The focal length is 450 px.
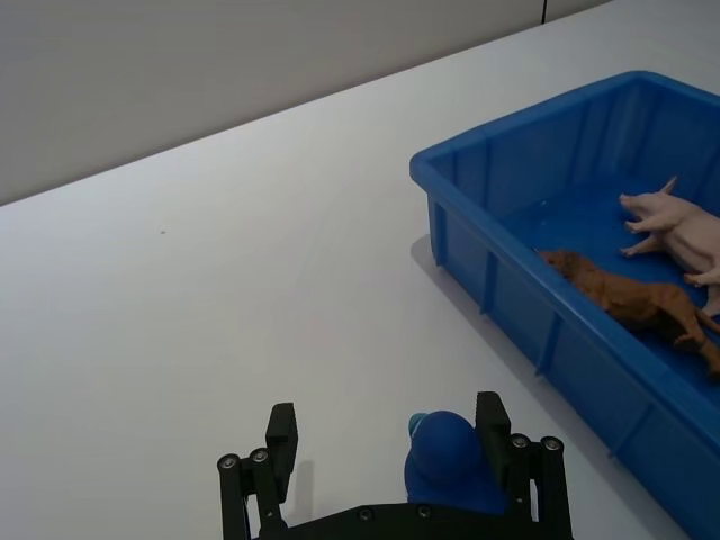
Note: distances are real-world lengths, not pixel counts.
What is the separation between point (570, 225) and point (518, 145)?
0.220 ft

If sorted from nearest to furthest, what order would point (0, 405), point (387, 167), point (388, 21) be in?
point (0, 405)
point (387, 167)
point (388, 21)

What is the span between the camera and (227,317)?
27.5 centimetres

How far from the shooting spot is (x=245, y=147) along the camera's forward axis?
1.359 ft

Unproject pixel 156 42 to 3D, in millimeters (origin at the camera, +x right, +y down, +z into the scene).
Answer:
(-180, -194, 386)

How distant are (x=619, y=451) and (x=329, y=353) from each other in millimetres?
145

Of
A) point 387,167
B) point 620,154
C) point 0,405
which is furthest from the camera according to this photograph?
point 387,167

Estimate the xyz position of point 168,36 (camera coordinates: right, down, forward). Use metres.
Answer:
(-0.171, -0.200, 0.387)

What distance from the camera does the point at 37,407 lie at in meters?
0.244

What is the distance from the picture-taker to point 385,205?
33.5 centimetres

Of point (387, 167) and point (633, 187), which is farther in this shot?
point (387, 167)

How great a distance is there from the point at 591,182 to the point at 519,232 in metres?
0.077

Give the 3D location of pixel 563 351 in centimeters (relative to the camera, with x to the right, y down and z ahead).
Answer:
(8.8, 3.8, 19.3)

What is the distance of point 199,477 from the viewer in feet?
0.688

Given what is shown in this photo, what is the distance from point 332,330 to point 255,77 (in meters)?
0.303

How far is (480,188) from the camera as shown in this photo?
0.273 m

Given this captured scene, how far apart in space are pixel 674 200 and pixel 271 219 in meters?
0.263

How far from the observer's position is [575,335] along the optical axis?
17.7cm

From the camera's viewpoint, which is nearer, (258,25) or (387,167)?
(387,167)

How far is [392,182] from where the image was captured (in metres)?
0.353

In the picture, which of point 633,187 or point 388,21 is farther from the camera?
point 388,21

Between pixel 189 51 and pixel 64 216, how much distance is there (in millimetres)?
183

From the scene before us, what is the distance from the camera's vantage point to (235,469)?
152 millimetres
